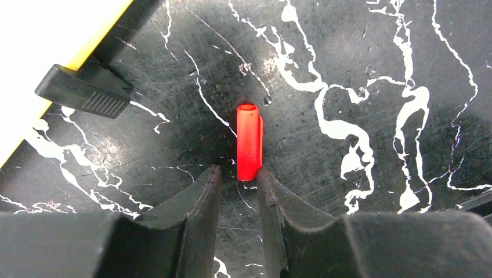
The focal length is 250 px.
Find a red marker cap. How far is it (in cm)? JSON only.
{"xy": [250, 121], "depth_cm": 13.0}
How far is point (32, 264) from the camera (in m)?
0.029
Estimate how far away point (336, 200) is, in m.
0.172
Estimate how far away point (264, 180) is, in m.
0.116
